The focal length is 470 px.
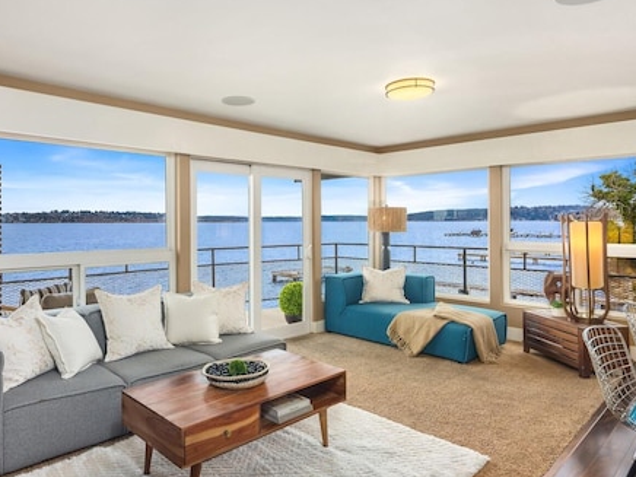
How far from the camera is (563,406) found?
145 inches

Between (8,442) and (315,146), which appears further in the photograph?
(315,146)

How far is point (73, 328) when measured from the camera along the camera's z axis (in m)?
2.89

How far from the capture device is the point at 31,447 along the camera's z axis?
2389mm

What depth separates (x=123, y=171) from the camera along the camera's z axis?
164 inches

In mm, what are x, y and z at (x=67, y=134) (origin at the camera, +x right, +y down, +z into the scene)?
(-2002, -828, 3571)

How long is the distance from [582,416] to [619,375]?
109 centimetres

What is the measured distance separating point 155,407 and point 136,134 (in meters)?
2.65

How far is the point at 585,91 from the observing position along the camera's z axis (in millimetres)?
4328

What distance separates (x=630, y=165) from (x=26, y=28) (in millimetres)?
5606

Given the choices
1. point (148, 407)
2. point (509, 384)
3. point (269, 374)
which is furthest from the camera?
point (509, 384)

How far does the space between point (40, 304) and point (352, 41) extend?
112 inches

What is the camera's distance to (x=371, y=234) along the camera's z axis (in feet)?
22.8

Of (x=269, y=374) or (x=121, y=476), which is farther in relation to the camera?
(x=269, y=374)

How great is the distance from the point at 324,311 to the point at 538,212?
9.17ft

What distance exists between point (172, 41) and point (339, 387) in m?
2.38

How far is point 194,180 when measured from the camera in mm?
4672

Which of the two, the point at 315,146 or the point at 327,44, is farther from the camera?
the point at 315,146

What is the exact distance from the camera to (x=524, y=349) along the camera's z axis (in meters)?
5.18

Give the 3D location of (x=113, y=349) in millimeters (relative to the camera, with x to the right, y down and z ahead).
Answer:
(-1463, 791, 3138)

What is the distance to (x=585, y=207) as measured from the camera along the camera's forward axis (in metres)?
5.56

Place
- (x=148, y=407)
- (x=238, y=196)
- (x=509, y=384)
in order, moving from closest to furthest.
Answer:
1. (x=148, y=407)
2. (x=509, y=384)
3. (x=238, y=196)

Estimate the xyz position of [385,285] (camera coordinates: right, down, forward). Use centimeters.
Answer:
(83, 60, 600)
